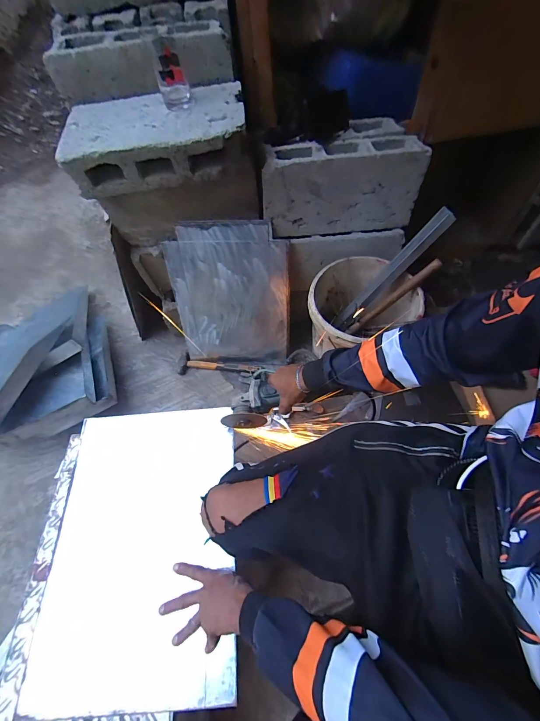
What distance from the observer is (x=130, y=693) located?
1.607ft

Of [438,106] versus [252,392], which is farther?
[438,106]

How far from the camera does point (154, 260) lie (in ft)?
2.980

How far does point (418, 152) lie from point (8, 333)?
1.417 m

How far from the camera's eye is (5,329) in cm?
113.7

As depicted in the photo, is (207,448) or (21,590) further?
(21,590)

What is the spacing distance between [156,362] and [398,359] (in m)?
0.929

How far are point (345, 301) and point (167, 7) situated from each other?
82.8 centimetres

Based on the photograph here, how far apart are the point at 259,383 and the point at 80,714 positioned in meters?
0.605

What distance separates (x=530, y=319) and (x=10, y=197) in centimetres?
237.6

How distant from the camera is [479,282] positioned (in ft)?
4.655

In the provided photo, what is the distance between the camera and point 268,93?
710 mm

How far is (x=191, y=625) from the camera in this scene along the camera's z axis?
501 mm

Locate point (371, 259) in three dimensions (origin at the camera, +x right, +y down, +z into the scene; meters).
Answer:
(0.295, -0.294, 0.892)

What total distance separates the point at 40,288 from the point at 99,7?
1053 millimetres

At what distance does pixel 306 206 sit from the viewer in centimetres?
79.2

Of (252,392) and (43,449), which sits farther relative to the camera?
(43,449)

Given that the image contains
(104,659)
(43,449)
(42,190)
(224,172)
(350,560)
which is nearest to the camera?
(350,560)

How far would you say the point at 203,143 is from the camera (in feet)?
2.020

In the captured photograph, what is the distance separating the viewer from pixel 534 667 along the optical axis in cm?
24.7

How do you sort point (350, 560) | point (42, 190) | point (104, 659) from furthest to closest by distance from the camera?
1. point (42, 190)
2. point (104, 659)
3. point (350, 560)

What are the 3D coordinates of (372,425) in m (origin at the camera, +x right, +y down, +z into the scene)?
(0.164, 0.105, 0.492)

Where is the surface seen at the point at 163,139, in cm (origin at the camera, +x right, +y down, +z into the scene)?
(-21.3, -44.3, 61.4)
